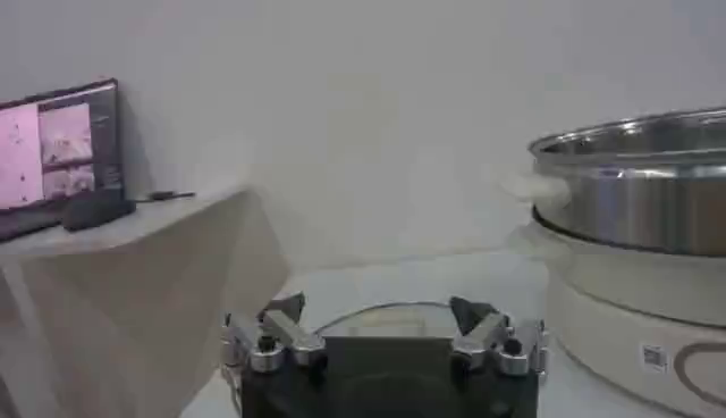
- Point <251, 252> is how far from the camera? Report lengths in cm. Format: JSON
- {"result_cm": 83.7}
- Tell me how far into the scene point <356, 225> sits, measured from the camera. Report lengths in cm. Format: JSON
- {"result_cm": 77.1}
- Depth of point <447, 314> from the viewer? Report lengths in cm. Format: JSON
- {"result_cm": 53.5}
- distance from point <447, 314> to point <345, 215>? Report lengths in cm. Format: JSON
- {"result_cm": 31.4}
- So how far away from us is point <250, 32> in this picture? Report lengths in cm. Format: JSON
- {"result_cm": 70.9}
- How far does point <445, 270> lie from the point of view of this shot? Report lengths in cm. Format: JSON
- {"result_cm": 67.3}
- Camera distance of point <195, 368>? Report lengths in cm. Format: JSON
- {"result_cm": 78.7}
